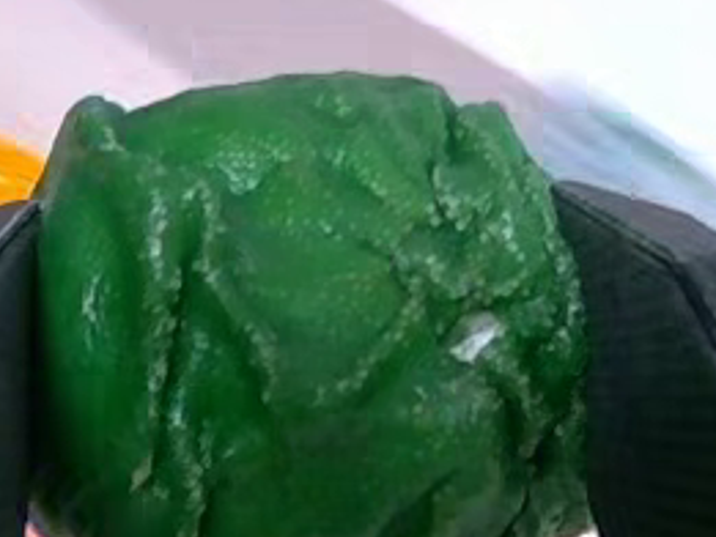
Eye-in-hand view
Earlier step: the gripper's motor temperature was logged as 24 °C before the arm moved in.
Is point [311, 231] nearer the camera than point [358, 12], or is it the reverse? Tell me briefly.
Point [311, 231], it seems.
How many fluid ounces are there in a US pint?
16 fluid ounces
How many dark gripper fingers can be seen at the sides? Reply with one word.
Two
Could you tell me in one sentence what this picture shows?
A shiny, lumpy green object fills most of the close-up view between two dark gripper fingers, with a pale, blurry background behind it.
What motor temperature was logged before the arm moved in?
The logged motor temperature was 24 °C.
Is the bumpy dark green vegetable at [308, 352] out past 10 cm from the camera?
no
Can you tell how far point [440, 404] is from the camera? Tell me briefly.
Looks like 8.5 cm.
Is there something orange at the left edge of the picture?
Yes, a bit of something orange shows at the left edge.
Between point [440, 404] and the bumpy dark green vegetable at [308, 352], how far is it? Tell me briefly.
Around 1.1 cm.
